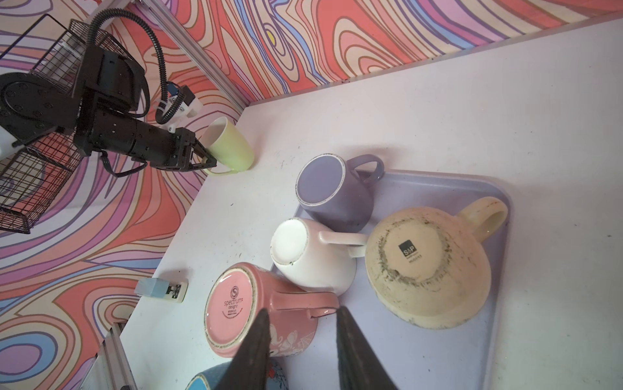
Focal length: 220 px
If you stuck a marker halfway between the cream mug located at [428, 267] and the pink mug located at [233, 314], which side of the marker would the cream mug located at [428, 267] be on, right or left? Right
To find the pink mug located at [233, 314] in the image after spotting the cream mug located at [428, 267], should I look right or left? Left
